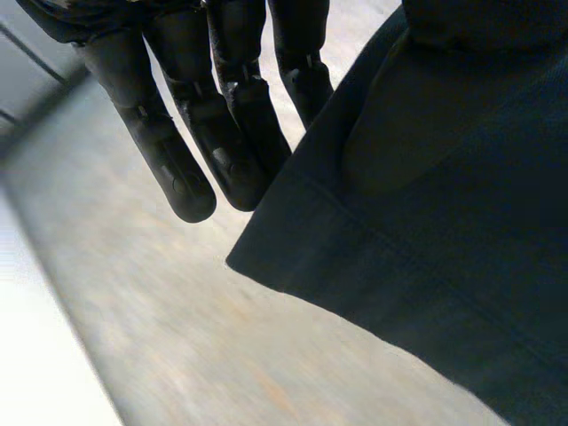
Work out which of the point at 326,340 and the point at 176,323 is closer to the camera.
point at 326,340

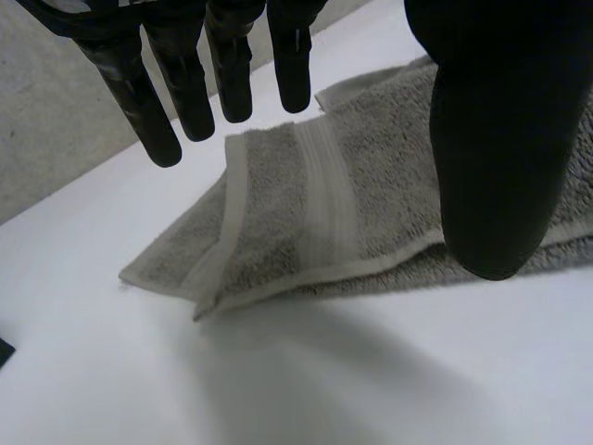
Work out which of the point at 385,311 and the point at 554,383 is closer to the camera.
point at 554,383

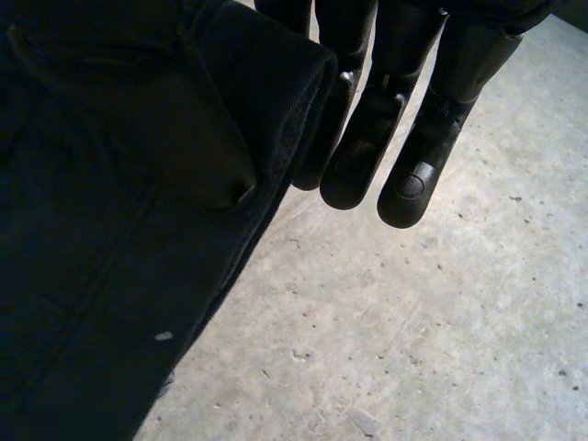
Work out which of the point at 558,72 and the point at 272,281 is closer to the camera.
point at 272,281

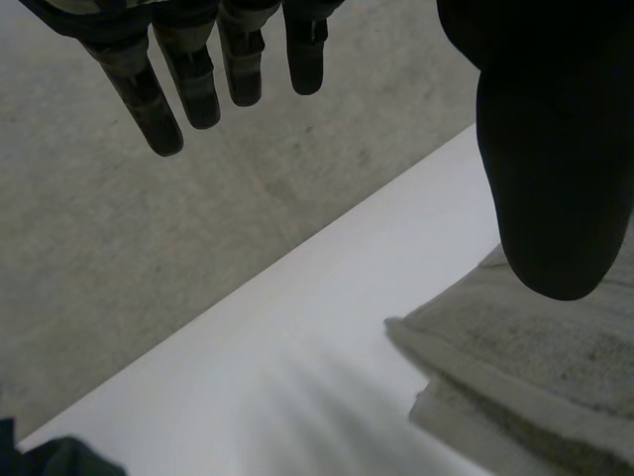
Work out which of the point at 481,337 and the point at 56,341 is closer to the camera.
point at 481,337

